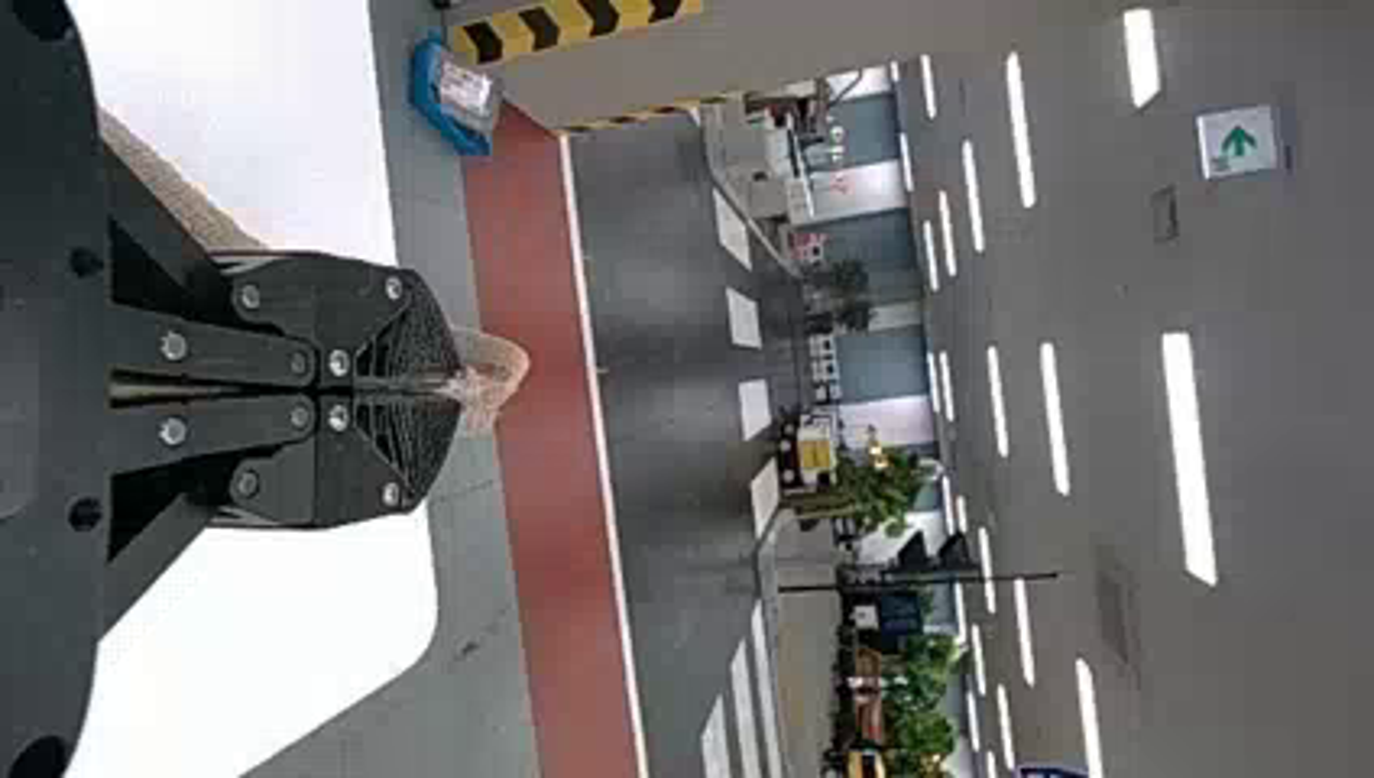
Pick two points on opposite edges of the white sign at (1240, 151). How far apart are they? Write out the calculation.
Real size ≈ 21.8 cm
Edges: (1235, 113), (1243, 174)
Size in the image = √((1243 − 1235)² + (174 − 113)²) = 62 px
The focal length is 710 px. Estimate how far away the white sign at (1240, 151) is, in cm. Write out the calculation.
Depth = focal length × real size ÷ size in the image = 710 × 21.8 ÷ 62 = 249.6 cm
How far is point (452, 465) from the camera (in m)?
1.924
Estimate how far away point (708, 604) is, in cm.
455.2
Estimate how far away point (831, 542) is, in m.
9.713
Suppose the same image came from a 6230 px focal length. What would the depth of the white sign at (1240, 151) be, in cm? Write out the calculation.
Depth = focal length × real size ÷ size in the image = 6230 × 21.8 ÷ 62 = 2190.5 cm
